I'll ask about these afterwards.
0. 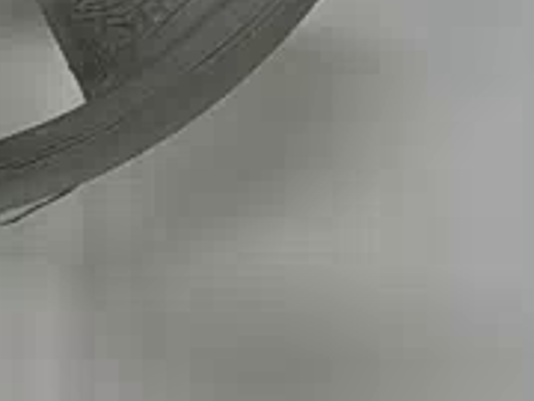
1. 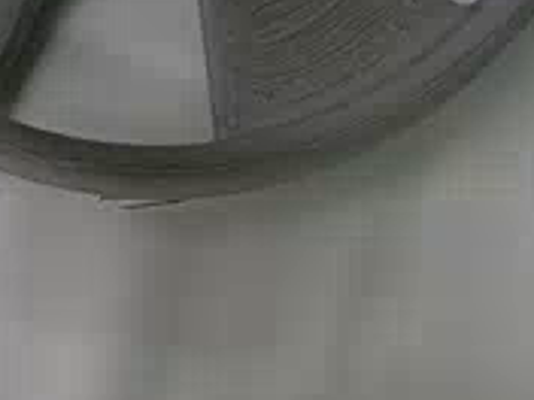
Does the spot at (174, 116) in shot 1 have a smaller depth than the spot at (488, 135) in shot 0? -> yes
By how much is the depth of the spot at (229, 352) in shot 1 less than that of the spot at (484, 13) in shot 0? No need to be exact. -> 11 cm
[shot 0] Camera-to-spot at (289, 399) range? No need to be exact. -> 31 cm
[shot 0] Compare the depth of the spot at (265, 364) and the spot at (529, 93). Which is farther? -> the spot at (529, 93)
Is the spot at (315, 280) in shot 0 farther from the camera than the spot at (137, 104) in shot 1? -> yes
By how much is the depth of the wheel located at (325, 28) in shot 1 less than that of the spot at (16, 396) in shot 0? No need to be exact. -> 5 cm
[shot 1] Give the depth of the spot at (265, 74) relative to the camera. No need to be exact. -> 22 cm
